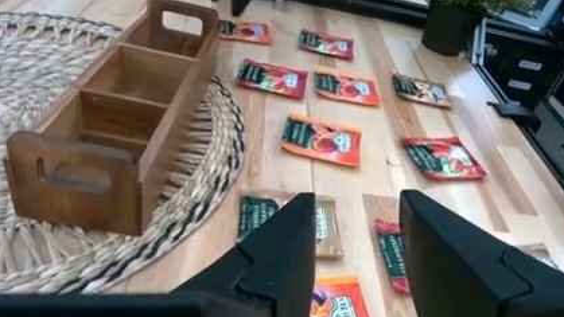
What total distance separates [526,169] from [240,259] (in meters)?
0.465

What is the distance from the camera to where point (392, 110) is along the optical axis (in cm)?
49.1

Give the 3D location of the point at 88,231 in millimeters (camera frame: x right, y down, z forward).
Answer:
(-123, 47, 294)

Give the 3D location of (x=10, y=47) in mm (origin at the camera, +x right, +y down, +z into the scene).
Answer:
(-258, -107, 434)

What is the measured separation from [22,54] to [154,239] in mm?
259

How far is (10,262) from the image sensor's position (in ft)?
0.881

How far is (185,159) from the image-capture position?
0.359 m

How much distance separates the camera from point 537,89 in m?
0.790

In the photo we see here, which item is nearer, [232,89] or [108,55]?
[108,55]

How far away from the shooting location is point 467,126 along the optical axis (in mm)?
497

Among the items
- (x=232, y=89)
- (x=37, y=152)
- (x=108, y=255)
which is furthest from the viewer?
(x=232, y=89)

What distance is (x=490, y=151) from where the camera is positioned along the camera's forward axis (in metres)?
0.468

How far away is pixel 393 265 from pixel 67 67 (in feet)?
1.135

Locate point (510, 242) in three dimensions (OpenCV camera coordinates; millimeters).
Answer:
(196, 72, 360)

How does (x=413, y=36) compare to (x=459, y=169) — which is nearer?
(x=459, y=169)

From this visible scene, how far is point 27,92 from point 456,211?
0.386 metres

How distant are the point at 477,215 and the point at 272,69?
0.897 feet

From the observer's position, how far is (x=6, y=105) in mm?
369

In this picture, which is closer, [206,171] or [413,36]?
[206,171]

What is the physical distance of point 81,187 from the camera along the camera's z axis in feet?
0.899

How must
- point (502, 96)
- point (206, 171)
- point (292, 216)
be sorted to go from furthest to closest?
point (502, 96)
point (206, 171)
point (292, 216)

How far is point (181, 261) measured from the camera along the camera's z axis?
0.293 m

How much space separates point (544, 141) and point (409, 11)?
33.5 cm
